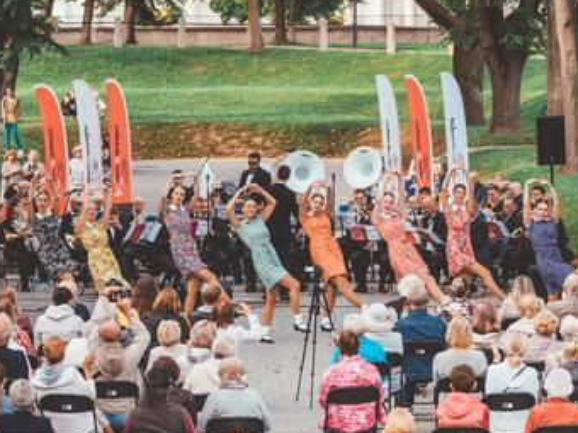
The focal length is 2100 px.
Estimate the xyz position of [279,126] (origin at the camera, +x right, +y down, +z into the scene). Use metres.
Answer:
(-0.26, -2.49, 58.21)

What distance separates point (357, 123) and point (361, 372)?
41.7 meters

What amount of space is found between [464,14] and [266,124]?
25.2 ft

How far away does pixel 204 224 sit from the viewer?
95.3 feet

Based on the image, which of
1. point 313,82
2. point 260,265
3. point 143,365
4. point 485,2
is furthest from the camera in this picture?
point 313,82

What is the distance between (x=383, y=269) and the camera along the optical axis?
28.9 m

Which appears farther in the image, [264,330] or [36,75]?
[36,75]

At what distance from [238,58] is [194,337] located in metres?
53.3

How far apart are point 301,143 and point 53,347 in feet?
133

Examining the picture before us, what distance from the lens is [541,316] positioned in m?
18.3

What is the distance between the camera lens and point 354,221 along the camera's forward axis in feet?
98.2

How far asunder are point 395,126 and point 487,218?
2606mm

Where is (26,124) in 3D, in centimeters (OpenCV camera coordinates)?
(-725, -253, 5828)

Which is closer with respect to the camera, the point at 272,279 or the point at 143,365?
the point at 143,365

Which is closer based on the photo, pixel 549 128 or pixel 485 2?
pixel 549 128

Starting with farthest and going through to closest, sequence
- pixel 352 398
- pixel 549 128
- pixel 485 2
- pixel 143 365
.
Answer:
1. pixel 485 2
2. pixel 549 128
3. pixel 143 365
4. pixel 352 398

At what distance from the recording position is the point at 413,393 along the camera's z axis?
1929 cm

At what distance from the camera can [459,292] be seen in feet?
66.5

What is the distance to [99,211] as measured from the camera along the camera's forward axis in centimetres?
2715

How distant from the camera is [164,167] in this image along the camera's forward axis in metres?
53.8

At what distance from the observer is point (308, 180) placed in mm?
27773

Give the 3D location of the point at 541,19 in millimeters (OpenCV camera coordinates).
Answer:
(6219, -4858, 51762)

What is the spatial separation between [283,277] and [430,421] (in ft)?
15.9
